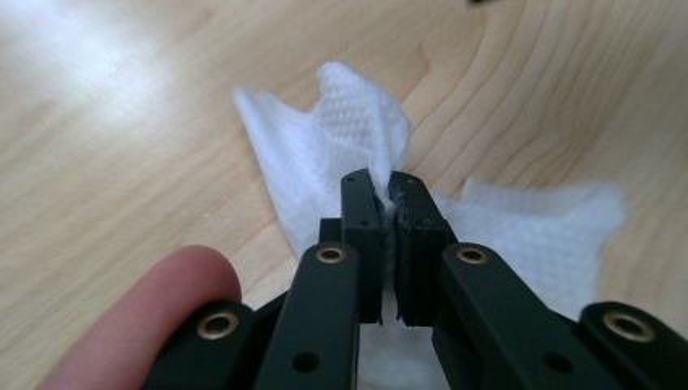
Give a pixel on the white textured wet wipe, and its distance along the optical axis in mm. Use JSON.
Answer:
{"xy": [341, 155], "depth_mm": 119}

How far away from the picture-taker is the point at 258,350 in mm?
61

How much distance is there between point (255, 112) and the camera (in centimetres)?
13.6

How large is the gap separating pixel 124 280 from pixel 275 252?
4.8cm

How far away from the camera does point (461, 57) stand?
162 millimetres

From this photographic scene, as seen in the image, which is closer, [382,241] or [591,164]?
[382,241]

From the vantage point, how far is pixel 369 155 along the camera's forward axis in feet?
0.372

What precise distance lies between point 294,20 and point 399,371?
162mm

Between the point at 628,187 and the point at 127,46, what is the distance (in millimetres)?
221

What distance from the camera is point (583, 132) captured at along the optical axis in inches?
5.57

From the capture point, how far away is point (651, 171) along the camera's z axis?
0.132m

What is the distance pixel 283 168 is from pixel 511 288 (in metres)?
0.077

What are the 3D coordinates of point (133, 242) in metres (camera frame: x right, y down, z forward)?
(-0.070, 0.016, 0.117)

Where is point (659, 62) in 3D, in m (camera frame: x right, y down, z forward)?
(0.146, -0.061, 0.161)

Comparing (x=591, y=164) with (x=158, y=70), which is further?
(x=158, y=70)

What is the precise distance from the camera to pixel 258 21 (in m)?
0.175

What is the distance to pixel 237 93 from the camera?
149 mm

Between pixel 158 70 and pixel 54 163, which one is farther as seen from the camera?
pixel 158 70
